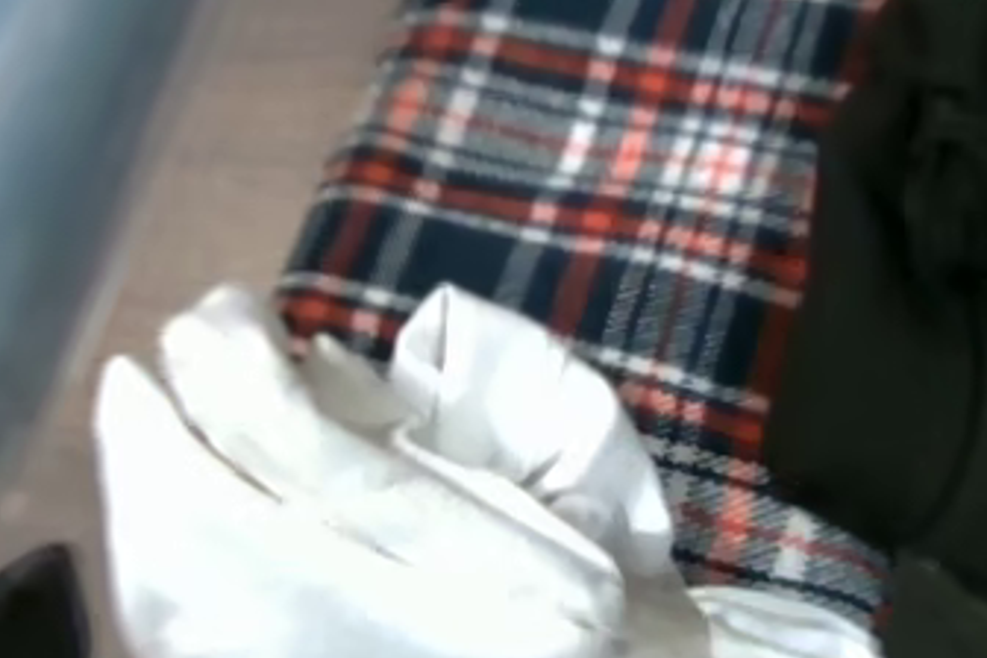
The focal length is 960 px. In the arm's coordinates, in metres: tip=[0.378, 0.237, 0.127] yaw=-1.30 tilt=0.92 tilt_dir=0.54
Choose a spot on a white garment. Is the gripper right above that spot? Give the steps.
White garment: pixel (430, 515)
Spot straight below the gripper: (648, 637)
Error right in the picture ≈ -0.032 m
Error up in the picture ≈ 0.018 m
Picture right, in the arm's axes = (cos(yaw), sin(yaw)) = (cos(-1.30), sin(-1.30)) = (0.267, -0.964)
Picture up, in the arm's axes = (-sin(yaw), cos(yaw)) = (0.964, 0.267)
Move = error right × picture right + error up × picture up = -0.032 × (0.267, -0.964) + 0.018 × (0.964, 0.267) = (0.009, 0.036) m
New position = tip + move = (0.378, 0.237) + (0.009, 0.036) = (0.387, 0.273) m
Distance to move = √(0.009² + 0.036²) = 0.037 m
Lined up (within 0.02 m)? 0.037 ≥ 0.02, so no
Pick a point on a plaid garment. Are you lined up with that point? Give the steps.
Plaid garment: pixel (638, 71)
Spot straight below the gripper: (648, 637)
Error right in the picture ≈ 0.001 m
Error up in the picture ≈ 0.120 m
Picture right, in the arm's axes = (cos(yaw), sin(yaw)) = (cos(-1.30), sin(-1.30)) = (0.267, -0.964)
Picture up, in the arm's axes = (-sin(yaw), cos(yaw)) = (0.964, 0.267)
Move = error right × picture right + error up × picture up = 0.001 × (0.267, -0.964) + 0.120 × (0.964, 0.267) = (0.116, 0.031) m
New position = tip + move = (0.378, 0.237) + (0.116, 0.031) = (0.494, 0.268) m
Distance to move = √(0.116² + 0.031²) = 0.120 m
Lined up (within 0.02 m)? 0.120 ≥ 0.02, so no
